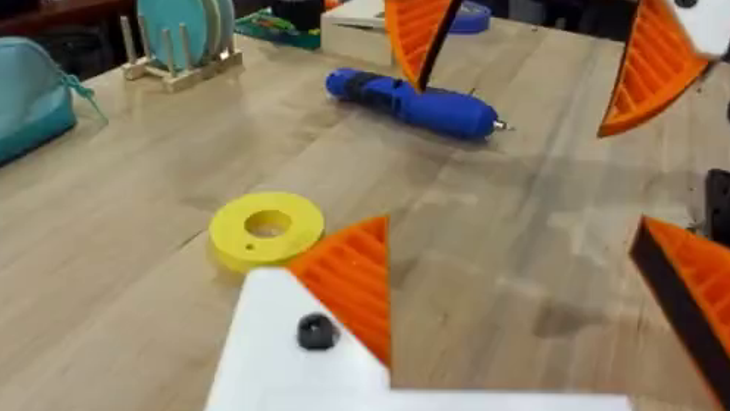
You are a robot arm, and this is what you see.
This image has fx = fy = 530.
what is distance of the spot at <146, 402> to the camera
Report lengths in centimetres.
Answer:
approx. 31.6 cm
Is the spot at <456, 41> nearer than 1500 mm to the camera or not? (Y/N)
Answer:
Y
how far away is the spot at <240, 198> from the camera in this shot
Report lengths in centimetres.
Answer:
approx. 45.3 cm
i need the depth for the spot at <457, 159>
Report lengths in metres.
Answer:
approx. 0.550 m
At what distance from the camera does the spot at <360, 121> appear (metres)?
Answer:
approx. 0.609 m
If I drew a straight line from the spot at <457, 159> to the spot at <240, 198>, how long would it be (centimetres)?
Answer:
approx. 22.7 cm
